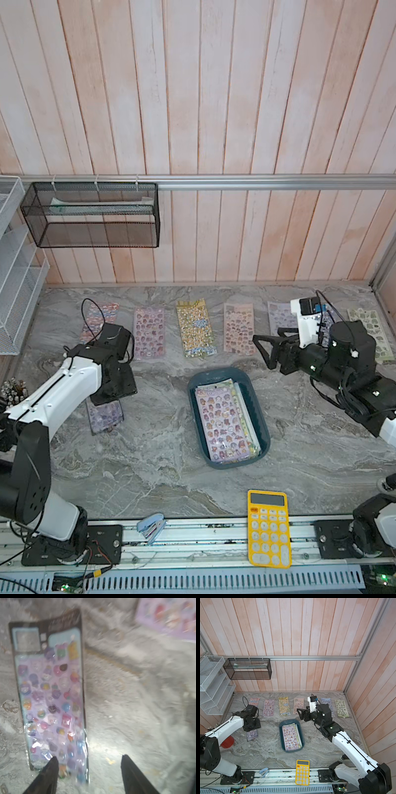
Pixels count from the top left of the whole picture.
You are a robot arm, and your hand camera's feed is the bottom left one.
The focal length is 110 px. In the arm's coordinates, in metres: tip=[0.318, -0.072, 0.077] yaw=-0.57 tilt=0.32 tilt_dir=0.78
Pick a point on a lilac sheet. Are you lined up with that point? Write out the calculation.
Lilac sheet: pixel (51, 699)
Where the gripper would land: (86, 729)
Error right in the picture ≈ -0.047 m
Error up in the picture ≈ 0.041 m
Picture right, in the arm's axes = (cos(yaw), sin(yaw)) = (cos(-0.57), sin(-0.57)) = (0.842, -0.540)
Picture up, in the arm's axes = (-sin(yaw), cos(yaw)) = (0.540, 0.842)
Move = error right · picture right + error up · picture up = -0.047 · (0.842, -0.540) + 0.041 · (0.540, 0.842) = (-0.017, 0.060) m
Target = tip + move = (0.318, -0.072) + (-0.017, 0.060) = (0.301, -0.012) m
Length of the move = √((-0.017)² + 0.060²) = 0.062 m
Lined up (within 0.02 m)? 0.062 ≥ 0.02, so no
